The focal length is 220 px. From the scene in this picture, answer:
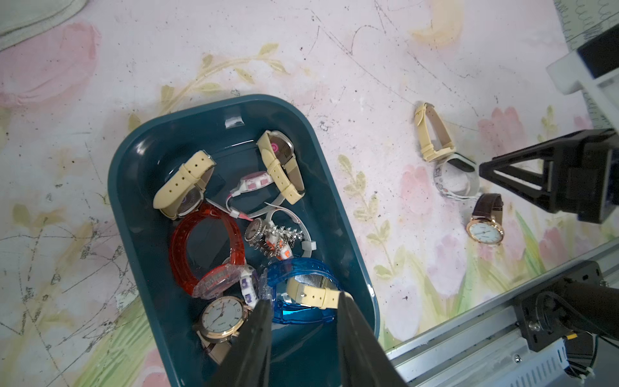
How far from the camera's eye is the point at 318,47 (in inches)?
11.36

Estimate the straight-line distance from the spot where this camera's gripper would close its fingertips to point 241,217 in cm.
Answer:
13.7

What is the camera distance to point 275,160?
0.211 metres

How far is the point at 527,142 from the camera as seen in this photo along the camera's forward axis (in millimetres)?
375

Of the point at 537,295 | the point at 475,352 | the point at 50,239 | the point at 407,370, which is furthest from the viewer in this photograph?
the point at 537,295

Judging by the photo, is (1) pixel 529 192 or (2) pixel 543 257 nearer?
(1) pixel 529 192

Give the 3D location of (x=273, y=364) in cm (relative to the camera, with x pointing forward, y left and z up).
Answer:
(20.5, 3.0, -15.6)

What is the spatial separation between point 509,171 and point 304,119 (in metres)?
0.274

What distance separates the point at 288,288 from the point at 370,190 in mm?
156

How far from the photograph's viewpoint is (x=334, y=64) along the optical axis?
0.292 meters

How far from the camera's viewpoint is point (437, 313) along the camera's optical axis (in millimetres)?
285

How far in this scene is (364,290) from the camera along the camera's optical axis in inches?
7.73

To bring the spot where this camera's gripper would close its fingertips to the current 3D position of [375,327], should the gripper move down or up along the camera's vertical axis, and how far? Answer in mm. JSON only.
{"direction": "down", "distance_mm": 63}

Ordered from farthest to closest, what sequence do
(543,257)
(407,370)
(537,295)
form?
(543,257) → (537,295) → (407,370)

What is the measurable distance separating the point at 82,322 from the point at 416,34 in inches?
20.49

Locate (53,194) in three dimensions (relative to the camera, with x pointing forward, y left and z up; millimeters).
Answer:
(196, 228, -6)

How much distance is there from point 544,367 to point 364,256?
321mm

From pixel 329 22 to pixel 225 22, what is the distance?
0.138 m

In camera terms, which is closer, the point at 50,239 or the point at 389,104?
the point at 50,239

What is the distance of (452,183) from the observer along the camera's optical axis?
32.0cm

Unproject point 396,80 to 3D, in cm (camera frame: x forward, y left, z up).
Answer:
(31.6, -13.3, 14.7)

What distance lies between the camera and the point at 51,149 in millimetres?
200

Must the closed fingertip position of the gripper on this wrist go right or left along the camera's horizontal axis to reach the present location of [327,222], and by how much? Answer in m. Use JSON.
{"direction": "right", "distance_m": 0.023}

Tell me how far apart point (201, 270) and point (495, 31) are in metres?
0.589

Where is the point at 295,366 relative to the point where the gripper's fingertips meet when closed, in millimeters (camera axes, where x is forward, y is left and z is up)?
(98, 8, -99)

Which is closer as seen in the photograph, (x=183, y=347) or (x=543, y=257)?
(x=183, y=347)

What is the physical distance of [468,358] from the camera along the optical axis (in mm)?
287
